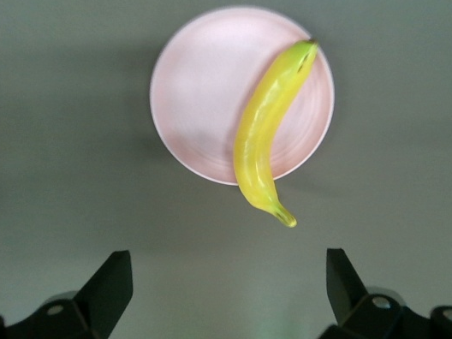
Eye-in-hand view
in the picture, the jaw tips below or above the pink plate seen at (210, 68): below
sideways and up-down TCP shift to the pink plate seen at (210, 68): left: 3.2 centimeters and up: 10.8 centimeters
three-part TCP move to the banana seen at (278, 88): right: 4.0 centimeters, up: 8.6 centimeters and forward: 18.3 centimeters
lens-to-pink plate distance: 36.2 centimeters
